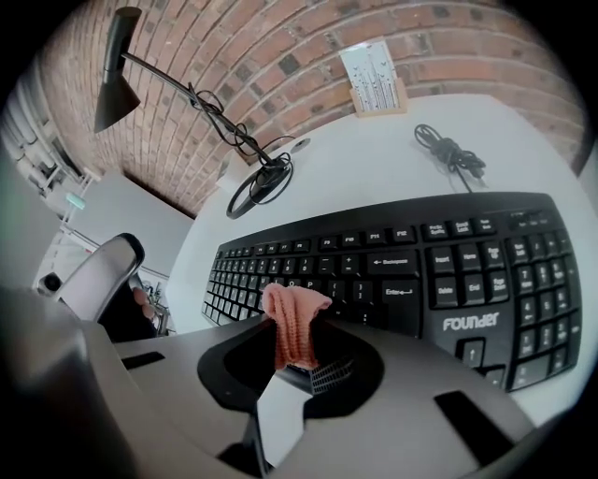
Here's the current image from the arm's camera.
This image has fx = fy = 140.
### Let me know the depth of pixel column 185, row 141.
0.409 m

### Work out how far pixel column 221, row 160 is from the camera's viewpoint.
0.492 m

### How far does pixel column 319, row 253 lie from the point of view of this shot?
0.122 m

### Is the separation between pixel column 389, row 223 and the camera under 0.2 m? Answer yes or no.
yes

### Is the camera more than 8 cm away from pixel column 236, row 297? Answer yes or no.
yes

